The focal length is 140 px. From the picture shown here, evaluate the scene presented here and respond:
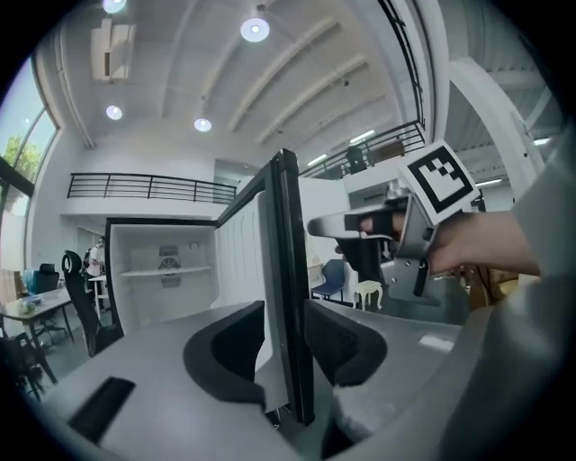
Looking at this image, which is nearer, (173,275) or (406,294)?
(406,294)

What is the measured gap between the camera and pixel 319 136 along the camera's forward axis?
212.69 inches

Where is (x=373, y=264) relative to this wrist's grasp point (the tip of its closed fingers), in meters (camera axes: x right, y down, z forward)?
(0.105, -0.010, 0.049)

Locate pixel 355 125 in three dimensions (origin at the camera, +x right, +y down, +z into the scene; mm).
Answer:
(2841, -4465, 4551)

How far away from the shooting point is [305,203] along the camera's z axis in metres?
2.629

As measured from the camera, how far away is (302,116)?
4.430 metres

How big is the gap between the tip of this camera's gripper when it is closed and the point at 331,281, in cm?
230.7

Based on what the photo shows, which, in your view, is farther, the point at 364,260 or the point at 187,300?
the point at 187,300

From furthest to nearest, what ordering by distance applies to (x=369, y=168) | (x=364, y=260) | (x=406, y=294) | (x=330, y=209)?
(x=369, y=168), (x=330, y=209), (x=364, y=260), (x=406, y=294)

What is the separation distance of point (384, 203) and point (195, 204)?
523.0 cm

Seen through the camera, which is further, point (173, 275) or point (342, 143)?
point (342, 143)

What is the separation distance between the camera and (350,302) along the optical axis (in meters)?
1.908

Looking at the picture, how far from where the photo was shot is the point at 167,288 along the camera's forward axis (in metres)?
0.494

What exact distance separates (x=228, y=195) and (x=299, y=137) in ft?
13.196

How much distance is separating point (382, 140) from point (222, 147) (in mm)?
5736

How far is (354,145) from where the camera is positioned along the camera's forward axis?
3.577 metres

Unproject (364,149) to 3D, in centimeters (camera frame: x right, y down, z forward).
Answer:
(224.3, -239.4, 334.9)

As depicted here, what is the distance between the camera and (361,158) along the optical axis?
3.469 meters

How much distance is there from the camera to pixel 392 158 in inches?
102.91

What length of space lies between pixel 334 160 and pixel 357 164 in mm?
826

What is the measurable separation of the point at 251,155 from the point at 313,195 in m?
4.739

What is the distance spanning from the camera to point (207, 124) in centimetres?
334.0

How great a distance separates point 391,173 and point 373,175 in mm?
448

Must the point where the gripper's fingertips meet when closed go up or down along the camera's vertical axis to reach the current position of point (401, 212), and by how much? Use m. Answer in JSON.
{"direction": "up", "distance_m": 0.072}

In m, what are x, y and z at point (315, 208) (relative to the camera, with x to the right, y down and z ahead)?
(0.519, -0.426, 2.496)

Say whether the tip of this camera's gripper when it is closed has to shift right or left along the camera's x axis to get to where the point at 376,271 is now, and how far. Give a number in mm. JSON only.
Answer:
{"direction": "right", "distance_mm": 107}

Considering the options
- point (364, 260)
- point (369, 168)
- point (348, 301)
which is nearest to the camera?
point (364, 260)
